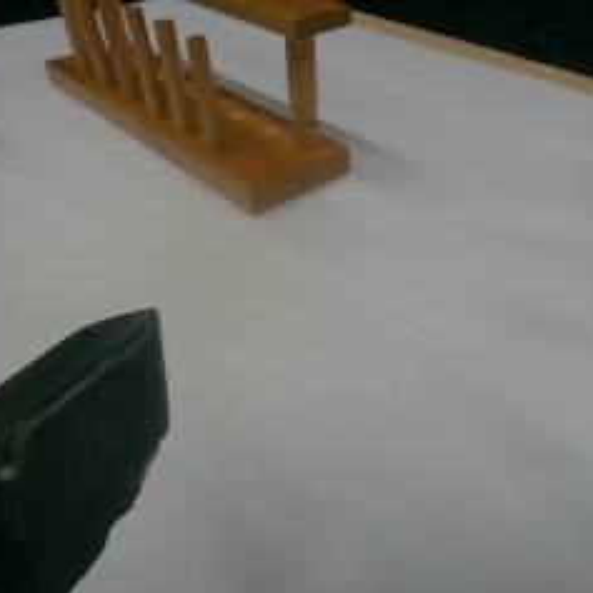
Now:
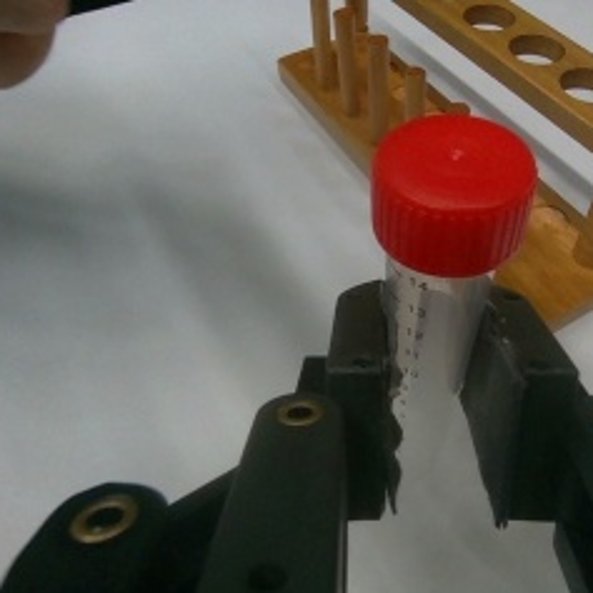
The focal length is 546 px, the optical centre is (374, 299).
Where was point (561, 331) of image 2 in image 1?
[291, 202]
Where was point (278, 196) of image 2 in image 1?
[39, 150]
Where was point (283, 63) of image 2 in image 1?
[51, 64]
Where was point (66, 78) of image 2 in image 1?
out of view
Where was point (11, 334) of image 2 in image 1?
out of view
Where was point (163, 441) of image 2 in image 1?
out of view
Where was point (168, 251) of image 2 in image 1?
out of view
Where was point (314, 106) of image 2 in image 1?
[77, 88]
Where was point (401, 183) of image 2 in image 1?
moved
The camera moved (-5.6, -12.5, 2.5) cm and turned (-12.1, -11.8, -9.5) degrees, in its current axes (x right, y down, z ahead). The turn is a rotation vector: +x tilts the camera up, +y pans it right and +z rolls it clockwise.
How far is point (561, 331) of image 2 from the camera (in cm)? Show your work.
Same point in image 1: (291, 202)
Lens distortion: small
Without the rotation = (291, 202) rotated by (12.1, 11.8, 9.5) degrees = (430, 74)
Parallax in y = 74 - 331 = -257 px
Pixels from centre = 74 - 299 = -225 px
Depth = (focal length * move down - pixels from centre * move ahead) / parallax = (546 * (-12.5) - (-225) * 2.5) / (-257) = (-6825 - (-562.5)) / (-257) = -6262.5 / (-257) = 24.4 cm
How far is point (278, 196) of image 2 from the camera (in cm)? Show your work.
Same point in image 1: (39, 150)
Lens distortion: small
Without the rotation = (39, 150) rotated by (12.1, 11.8, 9.5) degrees = (193, -7)
Parallax in y = -7 - 196 = -203 px
Pixels from centre = -7 - 299 = -306 px
Depth = (focal length * move down - pixels from centre * move ahead) / parallax = (546 * (-12.5) - (-306) * 2.5) / (-203) = (-6825 - (-765)) / (-203) = -6060 / (-203) = 29.9 cm
